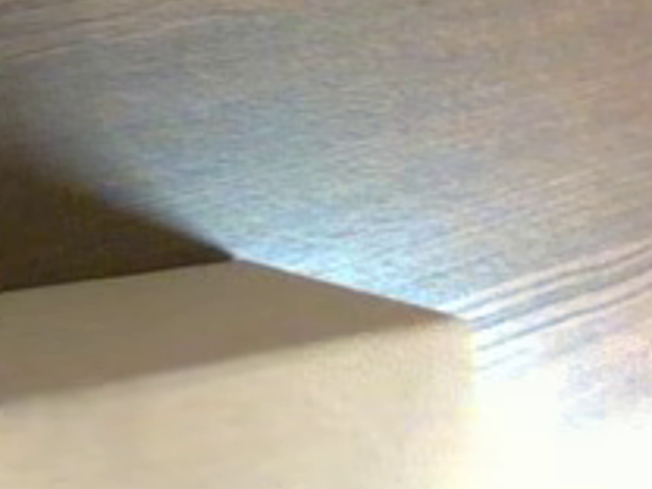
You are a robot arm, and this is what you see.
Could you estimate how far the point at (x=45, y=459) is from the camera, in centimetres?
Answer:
21.1 cm.
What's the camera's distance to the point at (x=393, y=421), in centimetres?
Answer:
27.7 cm.
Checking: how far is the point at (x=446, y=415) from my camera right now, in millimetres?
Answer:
290 mm.
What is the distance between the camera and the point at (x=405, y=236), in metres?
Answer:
0.420 m.
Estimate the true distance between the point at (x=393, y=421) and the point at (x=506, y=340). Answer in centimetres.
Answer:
20.2 cm.
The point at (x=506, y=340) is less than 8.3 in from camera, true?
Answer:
No.
